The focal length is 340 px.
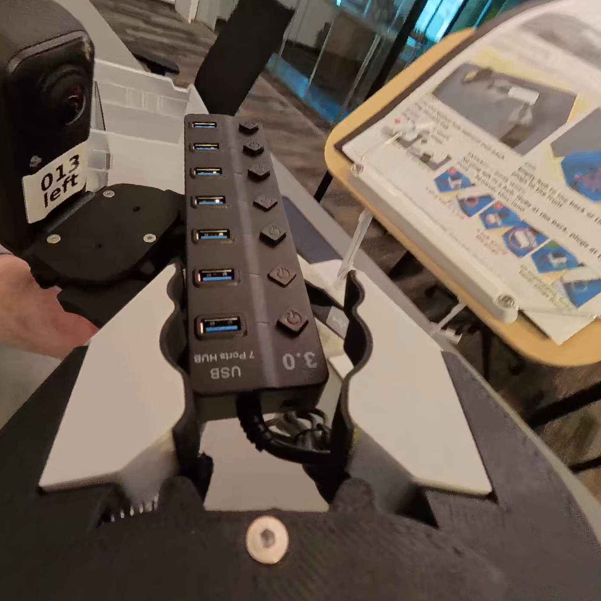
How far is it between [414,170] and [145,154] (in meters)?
0.307

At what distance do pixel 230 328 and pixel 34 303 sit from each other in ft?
0.464

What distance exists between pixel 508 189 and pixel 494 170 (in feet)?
0.081

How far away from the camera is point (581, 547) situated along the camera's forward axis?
0.189 feet

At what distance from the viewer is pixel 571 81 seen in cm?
37.1

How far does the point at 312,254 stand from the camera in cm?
55.9

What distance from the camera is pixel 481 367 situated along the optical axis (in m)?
1.970

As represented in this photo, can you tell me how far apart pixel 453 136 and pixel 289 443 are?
1.240 ft

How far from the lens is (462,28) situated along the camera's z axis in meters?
5.015

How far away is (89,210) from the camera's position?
16.5 centimetres

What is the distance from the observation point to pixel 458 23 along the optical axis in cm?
495.2

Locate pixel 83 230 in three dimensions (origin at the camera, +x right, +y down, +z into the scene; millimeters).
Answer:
(-106, -34, 156)

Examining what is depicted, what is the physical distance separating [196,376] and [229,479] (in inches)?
8.78

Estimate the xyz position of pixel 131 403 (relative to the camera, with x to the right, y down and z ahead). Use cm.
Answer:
(-3.7, 2.2, 7.1)

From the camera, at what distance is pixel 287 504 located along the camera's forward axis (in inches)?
11.48

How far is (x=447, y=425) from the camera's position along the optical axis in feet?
0.245

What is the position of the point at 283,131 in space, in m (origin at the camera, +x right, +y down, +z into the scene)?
(-0.188, -1.522, 3.099)

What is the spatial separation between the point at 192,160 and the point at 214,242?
5.8cm
